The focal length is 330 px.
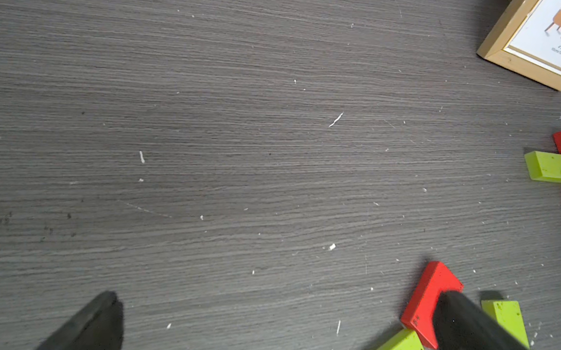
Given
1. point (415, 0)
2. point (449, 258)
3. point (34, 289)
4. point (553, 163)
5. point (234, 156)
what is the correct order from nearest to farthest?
point (34, 289), point (234, 156), point (449, 258), point (553, 163), point (415, 0)

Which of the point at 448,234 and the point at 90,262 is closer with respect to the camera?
the point at 90,262

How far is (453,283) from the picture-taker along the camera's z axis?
30.7 centimetres

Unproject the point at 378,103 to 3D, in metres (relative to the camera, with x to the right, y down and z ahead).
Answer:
(0.108, -0.076, 0.355)

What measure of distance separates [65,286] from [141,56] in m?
0.184

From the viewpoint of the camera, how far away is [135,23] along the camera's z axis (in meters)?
0.294

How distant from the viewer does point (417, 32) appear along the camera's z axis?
406 mm

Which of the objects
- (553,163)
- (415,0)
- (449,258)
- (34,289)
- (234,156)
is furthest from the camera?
(415,0)

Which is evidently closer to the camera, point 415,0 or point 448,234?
point 448,234

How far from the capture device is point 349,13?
0.382m

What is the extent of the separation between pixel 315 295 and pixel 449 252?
14.5 centimetres

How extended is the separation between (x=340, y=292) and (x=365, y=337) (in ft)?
0.120

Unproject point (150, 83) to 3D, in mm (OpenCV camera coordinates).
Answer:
(-117, -79, 284)

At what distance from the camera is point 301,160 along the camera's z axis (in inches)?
12.17

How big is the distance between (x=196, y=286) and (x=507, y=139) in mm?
385

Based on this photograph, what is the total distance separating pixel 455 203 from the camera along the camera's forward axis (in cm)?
34.9

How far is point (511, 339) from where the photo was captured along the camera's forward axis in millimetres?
81

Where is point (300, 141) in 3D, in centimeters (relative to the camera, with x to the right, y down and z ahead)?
(2.0, -3.2, 31.3)

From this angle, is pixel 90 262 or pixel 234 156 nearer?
pixel 90 262

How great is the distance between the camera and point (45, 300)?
0.226 m

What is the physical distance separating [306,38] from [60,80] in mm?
243

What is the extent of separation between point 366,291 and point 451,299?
208 millimetres

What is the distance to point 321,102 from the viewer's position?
0.333m
